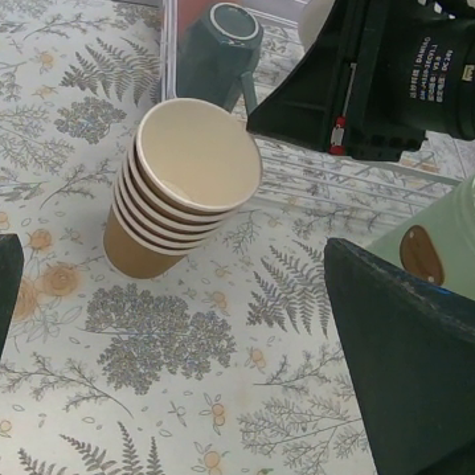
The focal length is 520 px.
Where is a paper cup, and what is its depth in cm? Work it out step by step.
Position in the image: (196, 152)
Opposite edges: (151, 110), (243, 203)
Span in pixels = sqrt((243 - 151)^2 + (203 - 110)^2) = 131 px
True span ≈ 8.6 cm
Depth = focal length * true span / span in pixels = 520 * 8.6 / 131 = 34.1 cm
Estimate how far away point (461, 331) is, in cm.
8.2
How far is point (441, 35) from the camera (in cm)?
24.4
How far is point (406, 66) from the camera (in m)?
0.252
